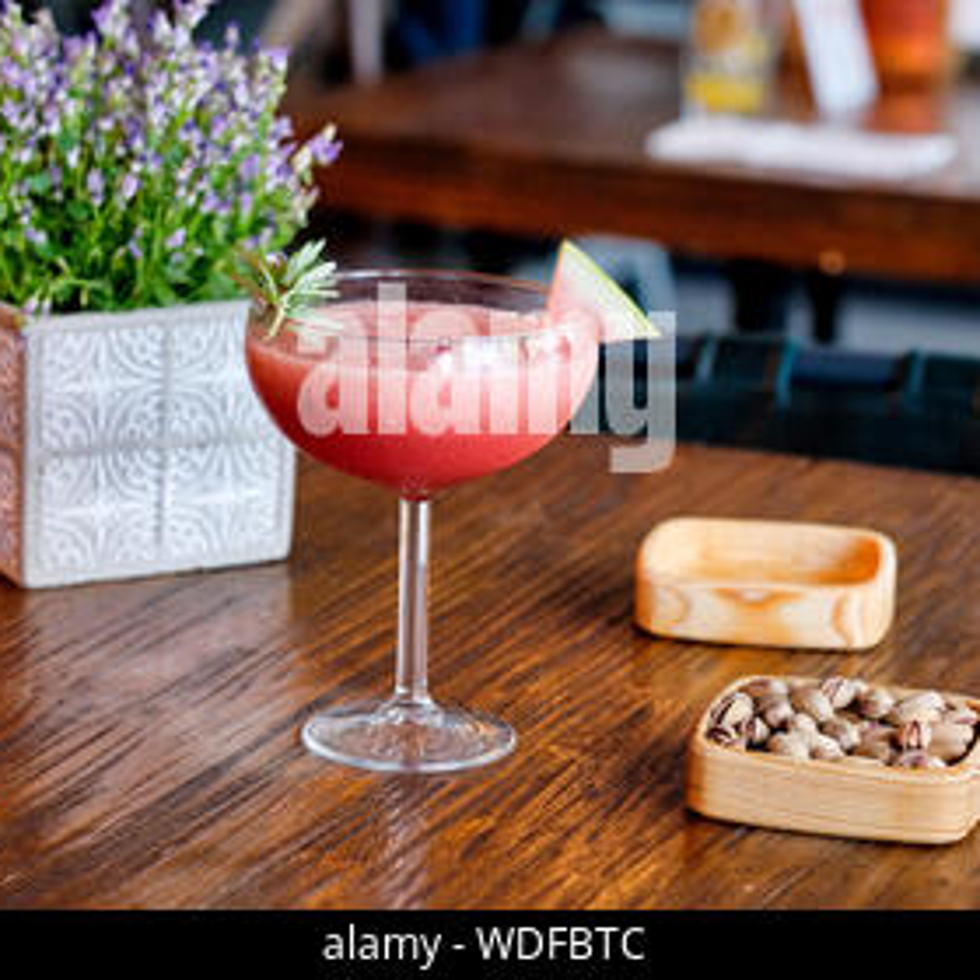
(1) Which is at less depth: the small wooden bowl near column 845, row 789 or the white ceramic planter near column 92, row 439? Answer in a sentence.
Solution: The nearer to the camera, of the small wooden bowl near column 845, row 789 and the white ceramic planter near column 92, row 439, is the small wooden bowl.
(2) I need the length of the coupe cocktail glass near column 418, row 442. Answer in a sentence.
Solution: End to end, the coupe cocktail glass near column 418, row 442 spans about 0.5 feet.
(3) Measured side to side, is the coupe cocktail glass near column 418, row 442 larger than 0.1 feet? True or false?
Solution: true
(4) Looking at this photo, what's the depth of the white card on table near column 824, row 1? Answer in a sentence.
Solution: Seen from the camera, the white card on table near column 824, row 1 lies at a depth of 8.3 feet.
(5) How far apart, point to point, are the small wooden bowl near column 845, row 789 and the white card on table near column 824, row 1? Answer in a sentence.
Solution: The distance from the small wooden bowl near column 845, row 789 to the white card on table near column 824, row 1 is 4.5 feet.
